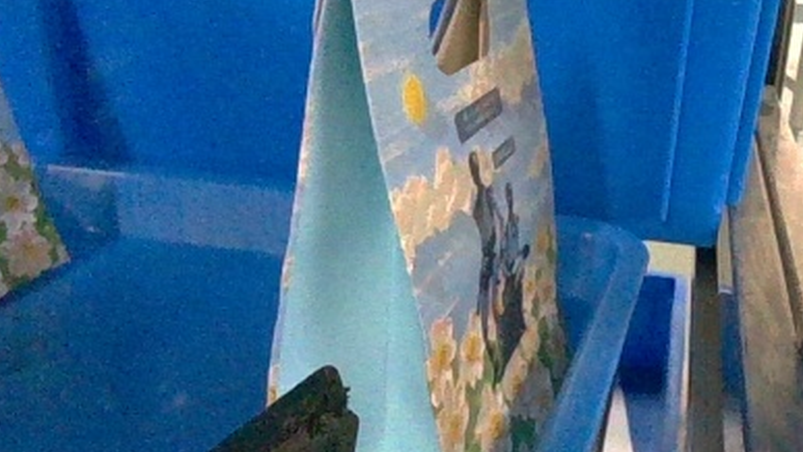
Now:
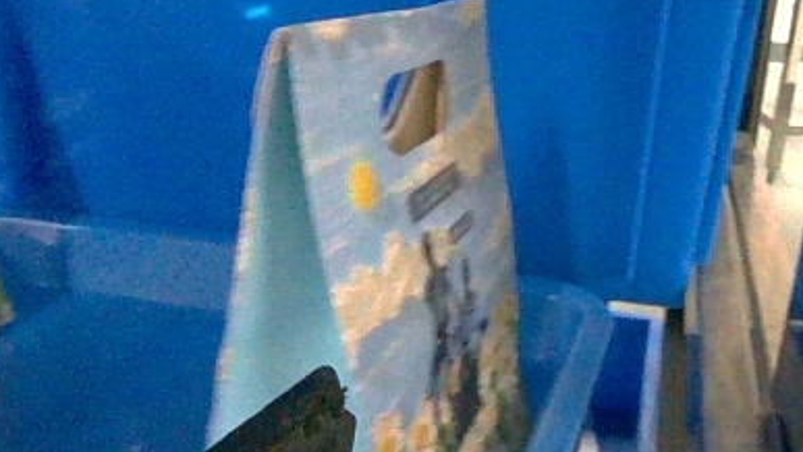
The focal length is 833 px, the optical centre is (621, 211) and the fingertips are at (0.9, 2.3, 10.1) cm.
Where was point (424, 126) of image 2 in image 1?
[467, 49]
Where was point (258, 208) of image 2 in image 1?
[317, 115]
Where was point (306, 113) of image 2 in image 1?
[362, 21]
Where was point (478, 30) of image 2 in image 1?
out of view
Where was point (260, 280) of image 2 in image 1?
[321, 187]
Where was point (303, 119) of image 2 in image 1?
[360, 27]
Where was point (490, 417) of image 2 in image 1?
[533, 342]
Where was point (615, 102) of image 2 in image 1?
[647, 41]
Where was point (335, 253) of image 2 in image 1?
[390, 161]
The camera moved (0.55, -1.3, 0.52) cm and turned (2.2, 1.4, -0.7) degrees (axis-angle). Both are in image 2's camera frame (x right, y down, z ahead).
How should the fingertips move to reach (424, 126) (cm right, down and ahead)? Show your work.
In image 1: (467, 49)
Lens distortion: small
Without the rotation = (467, 49) rotated by (-2.2, -1.4, 0.7) degrees = (449, 79)
Parallax in y = 79 - 126 = -47 px
Pixels from centre = 79 - 211 = -132 px
Depth = (focal length * move down - pixels from centre * move ahead) / parallax = (833 * (-1.3) - (-132) * 0.52) / (-47) = (-1082.9 - (-68.64)) / (-47) = -1014.26 / (-47) = 21.6 cm
Right of the camera = (x - centre x) * depth / focal length = (424 - 621) * 21.6 / 833 = -5.1 cm
Down from the camera = (y - centre y) * depth / focal length = (126 - 211) * 21.6 / 833 = -2.2 cm
Offset = (right, down, depth) - fingertips = (-5.1, -2.2, 21.6) - (0.9, 2.3, 10.1) = (-6.0, -4.5, 11.5) cm
Would the fingertips close on that exact spot? no
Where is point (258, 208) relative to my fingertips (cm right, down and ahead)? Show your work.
In image 1: (317, 115)
Lens distortion: small
Without the rotation = (317, 115) rotated by (-2.2, -1.4, 0.7) degrees = (296, 143)
Parallax in y = 143 - 208 = -65 px
Pixels from centre = 143 - 211 = -68 px
Depth = (focal length * move down - pixels from centre * move ahead) / parallax = (833 * (-1.3) - (-68) * 0.52) / (-65) = (-1082.9 - (-35.36)) / (-65) = -1047.54 / (-65) = 16.1 cm
Right of the camera = (x - centre x) * depth / focal length = (258 - 621) * 16.1 / 833 = -7.0 cm
Down from the camera = (y - centre y) * depth / focal length = (208 - 211) * 16.1 / 833 = -0.1 cm
Offset = (right, down, depth) - fingertips = (-7.0, -0.1, 16.1) - (0.9, 2.3, 10.1) = (-7.9, -2.4, 6.0) cm
Would the fingertips close on that exact spot? no
